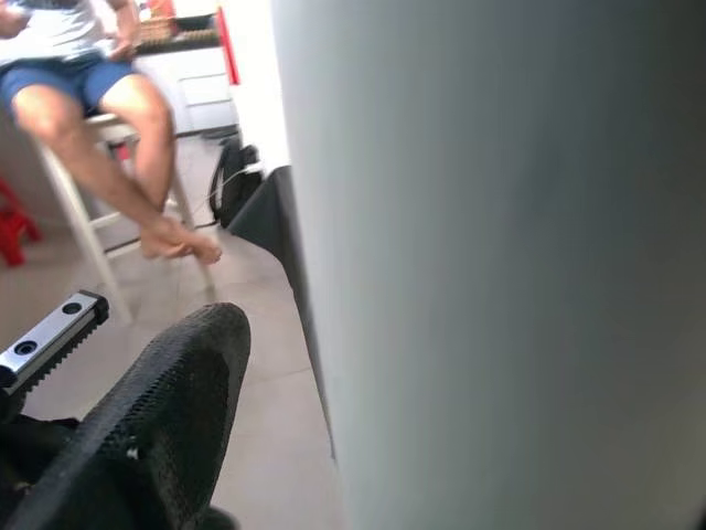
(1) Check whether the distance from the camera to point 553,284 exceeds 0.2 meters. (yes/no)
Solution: No.
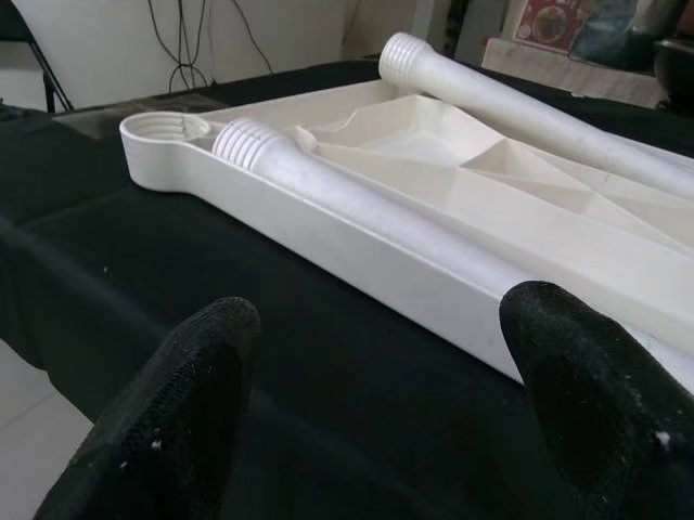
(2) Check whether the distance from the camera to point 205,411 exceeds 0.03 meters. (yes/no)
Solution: Yes.
